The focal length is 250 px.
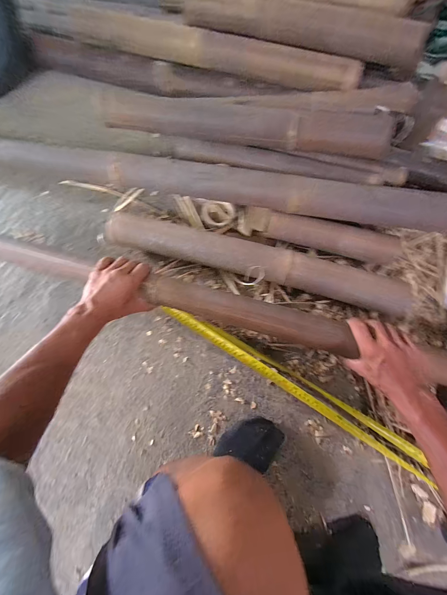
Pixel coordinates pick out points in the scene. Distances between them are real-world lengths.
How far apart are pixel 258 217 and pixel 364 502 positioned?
2.103ft

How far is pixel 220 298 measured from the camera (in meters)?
0.480

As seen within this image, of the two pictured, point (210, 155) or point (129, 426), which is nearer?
point (129, 426)

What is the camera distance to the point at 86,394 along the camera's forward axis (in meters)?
0.563

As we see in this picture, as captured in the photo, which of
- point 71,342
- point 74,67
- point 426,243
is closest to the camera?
point 71,342

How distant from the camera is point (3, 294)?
63.3 centimetres

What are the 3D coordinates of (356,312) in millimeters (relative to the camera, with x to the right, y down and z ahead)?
(306, 35, 568)

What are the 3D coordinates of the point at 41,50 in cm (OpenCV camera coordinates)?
(-55.3, -75.3, 75.2)

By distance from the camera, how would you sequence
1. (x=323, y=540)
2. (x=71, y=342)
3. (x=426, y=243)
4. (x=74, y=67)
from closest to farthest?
1. (x=71, y=342)
2. (x=323, y=540)
3. (x=426, y=243)
4. (x=74, y=67)

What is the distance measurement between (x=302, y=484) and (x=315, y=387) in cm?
19.3

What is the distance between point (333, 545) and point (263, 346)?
1.267 feet

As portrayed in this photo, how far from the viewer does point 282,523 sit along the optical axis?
16.5 centimetres

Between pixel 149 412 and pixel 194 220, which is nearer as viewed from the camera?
pixel 149 412

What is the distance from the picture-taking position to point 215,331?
21.87 inches

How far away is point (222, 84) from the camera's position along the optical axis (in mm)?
678

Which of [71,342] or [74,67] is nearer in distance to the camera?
[71,342]

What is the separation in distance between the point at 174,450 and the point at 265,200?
57.6 centimetres

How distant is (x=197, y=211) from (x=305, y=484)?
672 mm

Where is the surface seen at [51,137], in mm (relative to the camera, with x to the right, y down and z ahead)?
(-468, -435, 673)

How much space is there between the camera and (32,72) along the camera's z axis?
79.1 cm

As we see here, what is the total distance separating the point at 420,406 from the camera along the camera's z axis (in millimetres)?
367

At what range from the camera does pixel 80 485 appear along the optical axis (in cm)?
51.8

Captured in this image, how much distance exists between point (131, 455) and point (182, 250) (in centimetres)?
45.8
